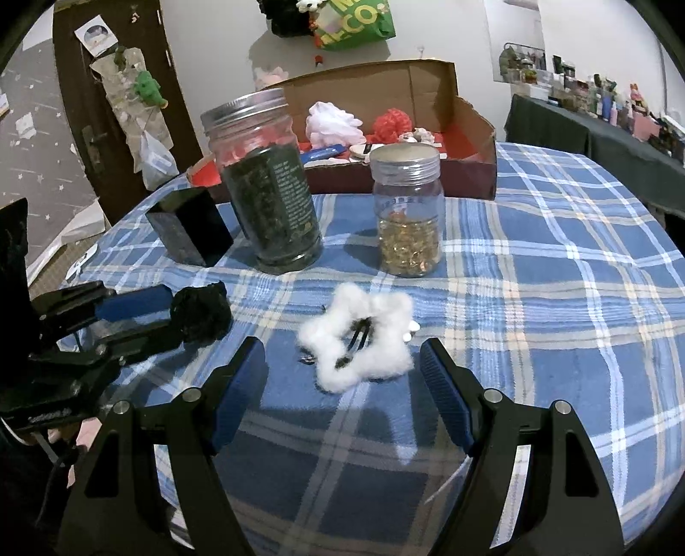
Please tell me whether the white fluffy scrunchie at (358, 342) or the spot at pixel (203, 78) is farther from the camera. the spot at pixel (203, 78)
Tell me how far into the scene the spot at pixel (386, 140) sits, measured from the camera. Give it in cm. about 36.4 centimetres
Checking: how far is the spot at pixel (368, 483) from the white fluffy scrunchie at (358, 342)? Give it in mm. about 71 millimetres
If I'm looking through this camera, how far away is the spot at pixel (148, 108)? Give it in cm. about 94.9 centimetres
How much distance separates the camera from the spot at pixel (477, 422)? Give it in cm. about 6.1 centimetres
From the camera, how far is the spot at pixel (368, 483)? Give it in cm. about 8.3 centimetres
